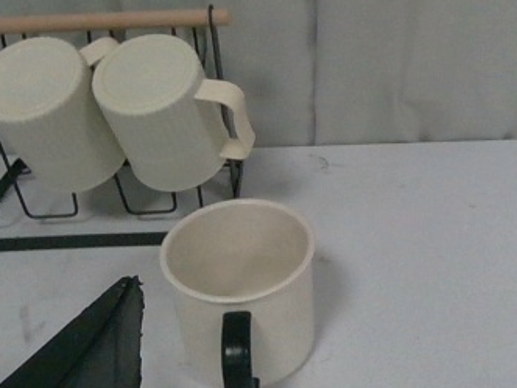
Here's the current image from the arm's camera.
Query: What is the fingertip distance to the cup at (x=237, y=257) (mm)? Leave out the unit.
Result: 348
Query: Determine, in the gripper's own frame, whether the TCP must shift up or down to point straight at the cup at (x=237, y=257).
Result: down
